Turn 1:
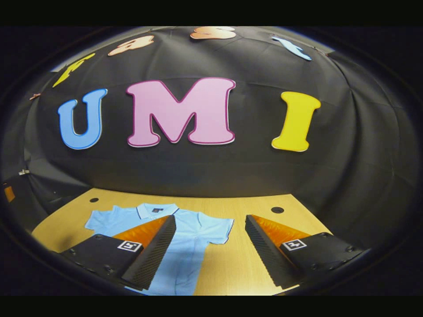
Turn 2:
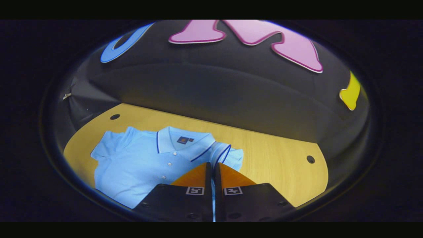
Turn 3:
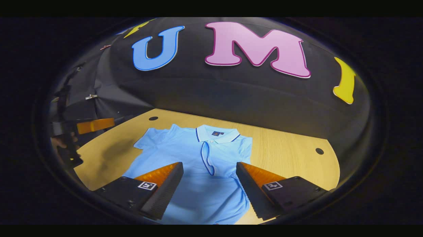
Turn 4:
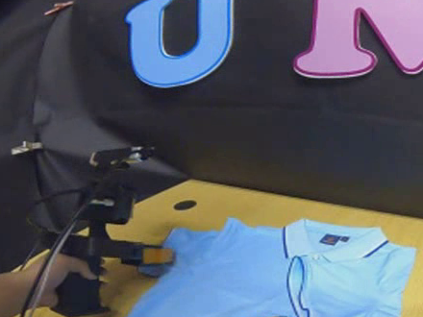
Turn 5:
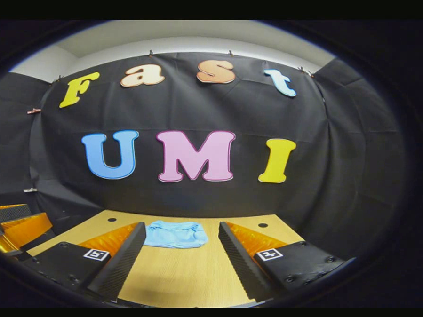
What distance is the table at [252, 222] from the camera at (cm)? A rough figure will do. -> 78
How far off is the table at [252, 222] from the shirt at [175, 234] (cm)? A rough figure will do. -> 48
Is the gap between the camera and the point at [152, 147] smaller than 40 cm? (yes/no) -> No
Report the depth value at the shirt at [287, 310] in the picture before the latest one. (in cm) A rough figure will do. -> 32
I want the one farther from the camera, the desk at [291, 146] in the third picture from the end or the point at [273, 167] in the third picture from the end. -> desk at [291, 146] in the third picture from the end
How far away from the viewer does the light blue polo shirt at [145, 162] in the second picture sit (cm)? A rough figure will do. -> 20
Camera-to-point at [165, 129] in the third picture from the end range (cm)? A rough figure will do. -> 42
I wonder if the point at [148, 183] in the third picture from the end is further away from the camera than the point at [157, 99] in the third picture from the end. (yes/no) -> No
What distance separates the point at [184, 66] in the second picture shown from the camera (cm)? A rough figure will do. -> 20
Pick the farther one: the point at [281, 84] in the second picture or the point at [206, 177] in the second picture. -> point at [281, 84] in the second picture
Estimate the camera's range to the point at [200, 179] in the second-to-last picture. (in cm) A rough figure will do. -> 82
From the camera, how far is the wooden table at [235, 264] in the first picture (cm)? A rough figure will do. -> 23
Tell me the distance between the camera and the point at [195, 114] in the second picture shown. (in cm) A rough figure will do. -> 37
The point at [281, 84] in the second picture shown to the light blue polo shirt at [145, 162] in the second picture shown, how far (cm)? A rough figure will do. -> 42
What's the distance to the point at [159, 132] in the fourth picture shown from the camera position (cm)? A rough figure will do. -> 80
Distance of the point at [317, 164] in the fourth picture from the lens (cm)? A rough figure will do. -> 53
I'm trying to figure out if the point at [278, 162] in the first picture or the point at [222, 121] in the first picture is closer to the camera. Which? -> point at [222, 121] in the first picture
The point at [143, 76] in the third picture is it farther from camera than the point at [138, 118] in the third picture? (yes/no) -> No
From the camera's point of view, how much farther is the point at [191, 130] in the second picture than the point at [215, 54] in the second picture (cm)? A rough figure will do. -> 18
